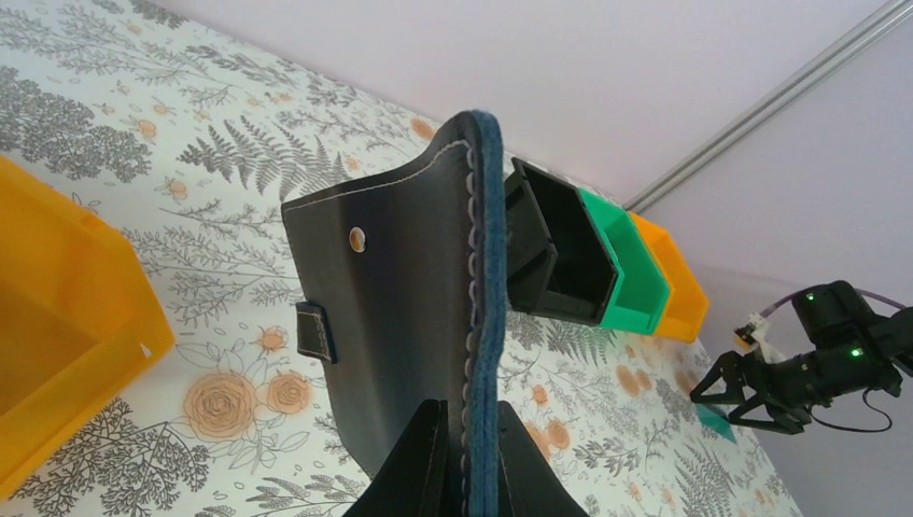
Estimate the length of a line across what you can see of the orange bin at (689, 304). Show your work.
True size ≈ 18.4 cm
Edge pixels: (663, 228), (686, 341)
Apparent size = √((686 − 663)² + (341 − 228)²) = 115 px
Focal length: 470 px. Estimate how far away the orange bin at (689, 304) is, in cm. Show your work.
Distance = focal length × true size / apparent size = 470 × 18.4 / 115 = 75.2 cm
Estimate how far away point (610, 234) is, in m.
0.69
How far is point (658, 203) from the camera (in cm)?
95.5
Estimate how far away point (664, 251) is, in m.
0.74
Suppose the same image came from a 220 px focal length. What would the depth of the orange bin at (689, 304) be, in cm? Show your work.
Distance = focal length × true size / apparent size = 220 × 18.4 / 115 = 35.2 cm
